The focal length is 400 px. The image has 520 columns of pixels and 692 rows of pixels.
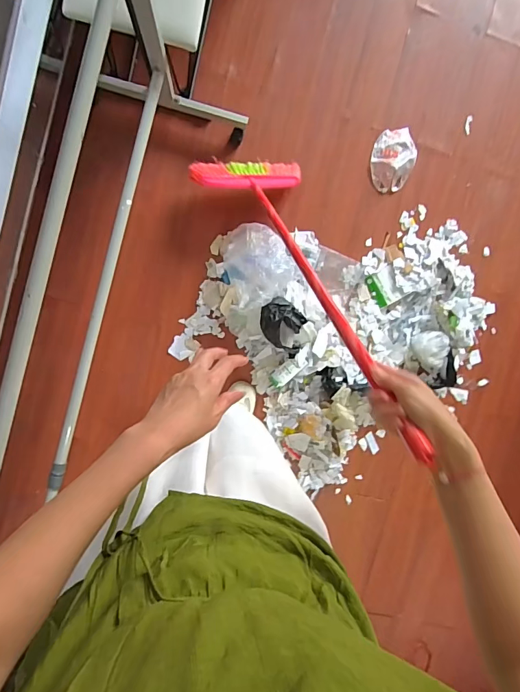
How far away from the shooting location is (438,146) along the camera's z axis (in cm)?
129.5

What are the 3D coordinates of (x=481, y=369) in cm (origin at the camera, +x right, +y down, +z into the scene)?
(75.2, 8.0, 137.1)

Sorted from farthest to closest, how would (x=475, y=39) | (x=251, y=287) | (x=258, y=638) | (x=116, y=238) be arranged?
1. (x=475, y=39)
2. (x=251, y=287)
3. (x=116, y=238)
4. (x=258, y=638)

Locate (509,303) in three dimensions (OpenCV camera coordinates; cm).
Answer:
(83.6, -14.4, 135.7)

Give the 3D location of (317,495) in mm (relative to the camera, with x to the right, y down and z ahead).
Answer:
(190, 495, 1342)

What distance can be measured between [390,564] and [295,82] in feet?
5.24

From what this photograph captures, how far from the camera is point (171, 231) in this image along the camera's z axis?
1.24m

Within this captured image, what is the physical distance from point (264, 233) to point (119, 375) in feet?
1.99

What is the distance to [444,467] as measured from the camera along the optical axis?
1.451 feet

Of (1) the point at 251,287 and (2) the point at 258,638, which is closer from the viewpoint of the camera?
(2) the point at 258,638

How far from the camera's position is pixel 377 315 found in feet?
4.29

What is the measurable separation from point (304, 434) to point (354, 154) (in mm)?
900

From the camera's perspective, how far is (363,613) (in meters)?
0.42

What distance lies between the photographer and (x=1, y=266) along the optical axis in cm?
97.0

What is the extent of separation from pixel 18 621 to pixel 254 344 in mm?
1019

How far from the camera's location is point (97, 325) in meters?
1.04

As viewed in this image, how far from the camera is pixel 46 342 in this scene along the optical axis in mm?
1192

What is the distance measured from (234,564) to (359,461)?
104.1 centimetres

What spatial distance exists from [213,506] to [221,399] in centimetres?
13.0

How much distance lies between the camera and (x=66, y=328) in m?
1.22

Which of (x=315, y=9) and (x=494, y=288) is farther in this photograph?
(x=494, y=288)

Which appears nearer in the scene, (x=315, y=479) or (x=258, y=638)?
(x=258, y=638)

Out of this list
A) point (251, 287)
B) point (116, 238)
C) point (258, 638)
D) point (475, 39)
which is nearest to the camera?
point (258, 638)
